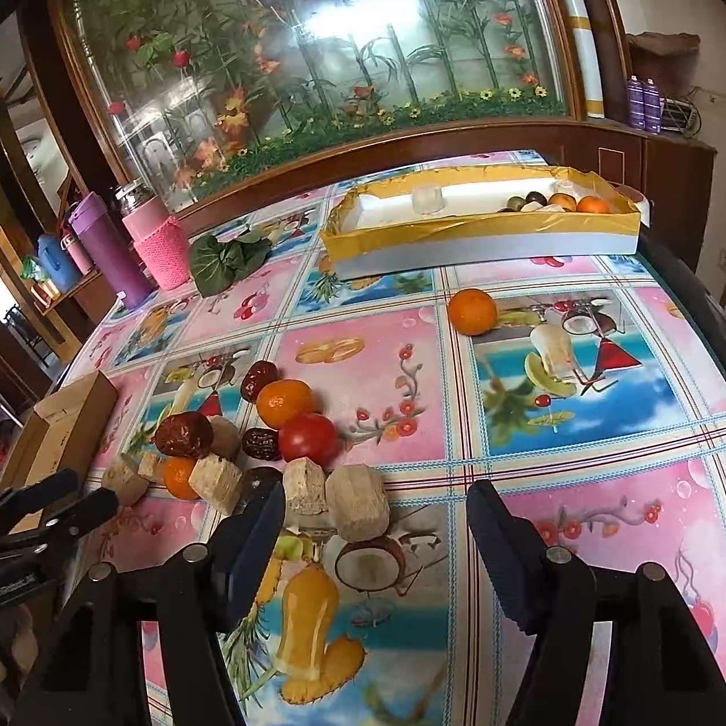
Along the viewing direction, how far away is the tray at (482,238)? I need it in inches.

approx. 10.1 in

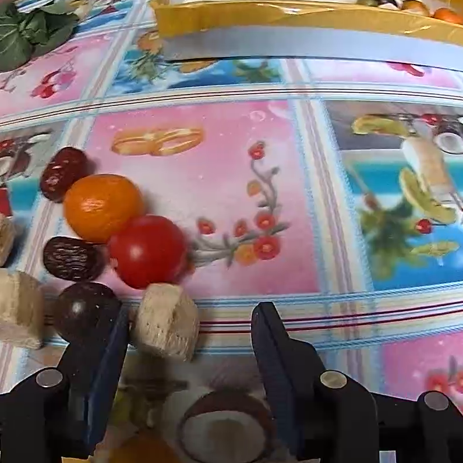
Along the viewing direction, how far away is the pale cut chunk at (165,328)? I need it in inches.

approx. 4.6 in

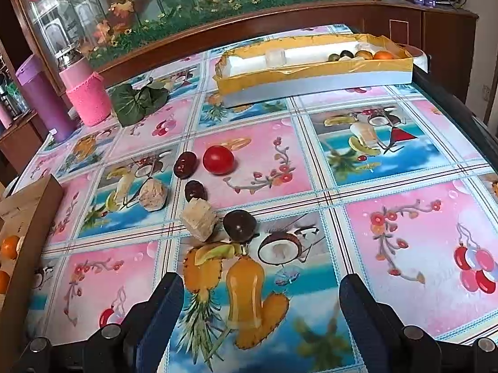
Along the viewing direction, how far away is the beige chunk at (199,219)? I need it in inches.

approx. 8.3 in

